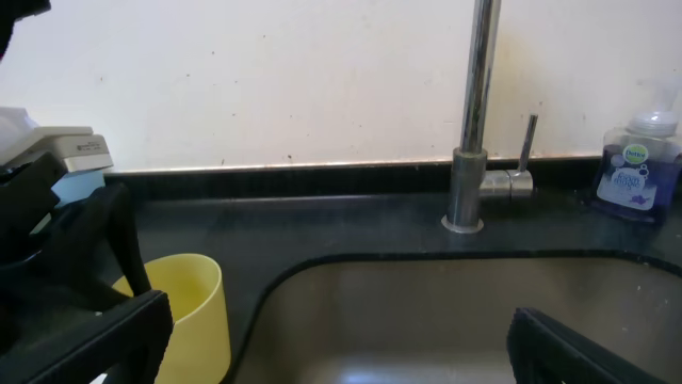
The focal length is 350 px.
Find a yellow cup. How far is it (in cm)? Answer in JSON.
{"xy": [183, 273], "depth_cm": 26.8}
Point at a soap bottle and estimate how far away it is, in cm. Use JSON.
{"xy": [635, 180], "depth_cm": 40.2}
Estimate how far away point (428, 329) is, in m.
0.41
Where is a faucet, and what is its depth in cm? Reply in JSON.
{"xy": [474, 182], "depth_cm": 38.0}
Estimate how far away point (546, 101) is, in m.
0.46
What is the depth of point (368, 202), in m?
0.48
